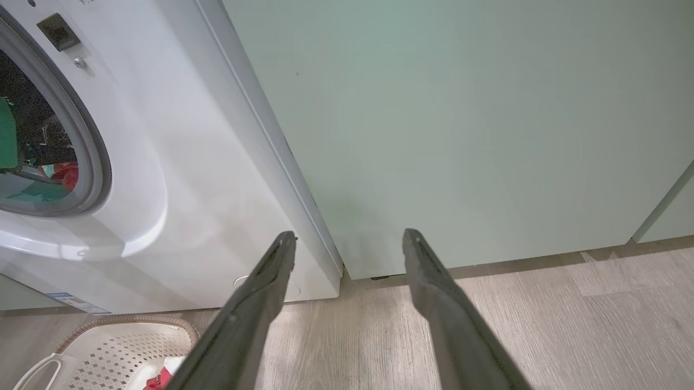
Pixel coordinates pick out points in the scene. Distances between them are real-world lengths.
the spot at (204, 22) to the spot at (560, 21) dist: 250 mm
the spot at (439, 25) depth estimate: 176 mm
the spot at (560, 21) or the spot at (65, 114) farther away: the spot at (65, 114)
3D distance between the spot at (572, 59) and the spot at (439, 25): 109 mm
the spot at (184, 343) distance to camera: 412 mm
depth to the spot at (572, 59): 191 mm
